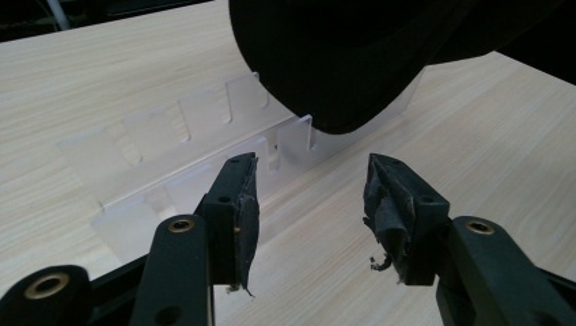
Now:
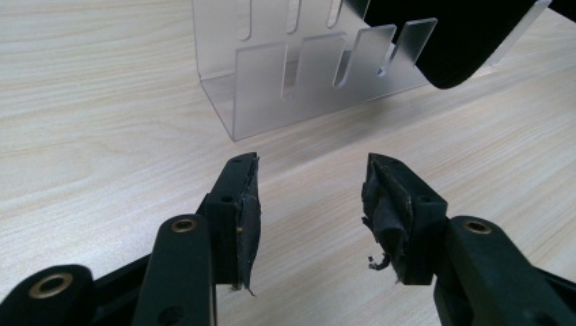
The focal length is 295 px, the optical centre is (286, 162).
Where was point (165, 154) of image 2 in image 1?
hidden
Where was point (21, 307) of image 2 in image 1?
on the gripper
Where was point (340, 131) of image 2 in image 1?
hidden
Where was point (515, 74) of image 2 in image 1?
[427, 116]
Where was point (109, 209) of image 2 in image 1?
out of view
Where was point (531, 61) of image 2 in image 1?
[442, 98]
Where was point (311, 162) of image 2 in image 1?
hidden
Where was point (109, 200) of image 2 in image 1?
out of view
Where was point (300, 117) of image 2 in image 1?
hidden
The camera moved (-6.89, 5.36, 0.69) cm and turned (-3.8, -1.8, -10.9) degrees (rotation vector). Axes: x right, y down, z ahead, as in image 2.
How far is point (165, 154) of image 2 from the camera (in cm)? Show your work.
In image 1: hidden, so can't triangulate
Depth by eye ≈ 17.8 cm
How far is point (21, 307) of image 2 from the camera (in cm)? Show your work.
In image 1: it moves with the camera, so can't triangulate
Depth by eye ≈ 5.0 cm
